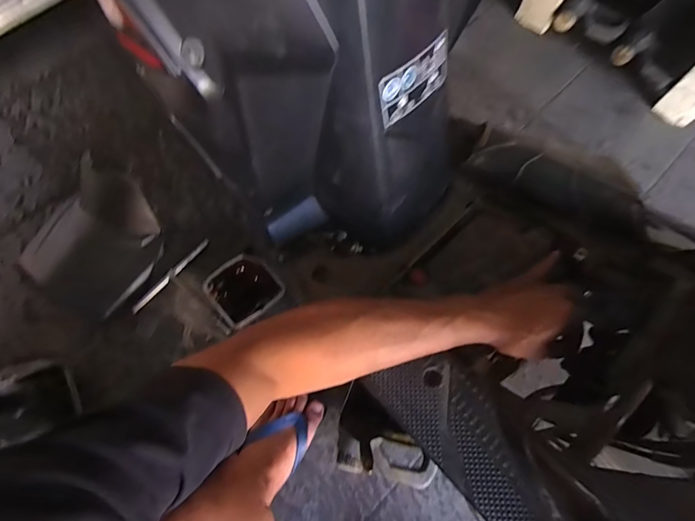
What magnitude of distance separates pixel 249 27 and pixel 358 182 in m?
0.210

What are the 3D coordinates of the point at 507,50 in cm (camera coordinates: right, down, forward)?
(43.1, -56.4, 105.3)

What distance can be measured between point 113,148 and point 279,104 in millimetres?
759

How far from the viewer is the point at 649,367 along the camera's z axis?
0.294m

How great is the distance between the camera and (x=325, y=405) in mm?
697

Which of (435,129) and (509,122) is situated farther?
(509,122)

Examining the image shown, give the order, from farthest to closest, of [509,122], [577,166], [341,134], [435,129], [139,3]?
1. [509,122]
2. [577,166]
3. [435,129]
4. [341,134]
5. [139,3]

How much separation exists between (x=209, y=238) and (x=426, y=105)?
55.5 centimetres

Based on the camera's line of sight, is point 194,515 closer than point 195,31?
No

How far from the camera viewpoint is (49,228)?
0.789 m

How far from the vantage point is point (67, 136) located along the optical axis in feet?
2.971

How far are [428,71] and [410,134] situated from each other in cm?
6.1

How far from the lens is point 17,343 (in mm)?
740

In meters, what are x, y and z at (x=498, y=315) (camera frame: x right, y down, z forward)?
(0.159, 0.058, 0.405)

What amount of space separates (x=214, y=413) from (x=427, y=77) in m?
0.332

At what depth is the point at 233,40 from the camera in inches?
9.04

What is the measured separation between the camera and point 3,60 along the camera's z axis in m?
0.931

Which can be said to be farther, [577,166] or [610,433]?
[577,166]

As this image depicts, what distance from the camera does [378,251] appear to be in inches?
19.49

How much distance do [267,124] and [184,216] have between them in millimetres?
566

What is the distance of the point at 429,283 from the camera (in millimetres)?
486

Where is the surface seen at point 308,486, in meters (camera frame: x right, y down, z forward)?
(-0.066, 0.387, 0.659)

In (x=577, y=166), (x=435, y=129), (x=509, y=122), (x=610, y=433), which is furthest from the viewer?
(x=509, y=122)
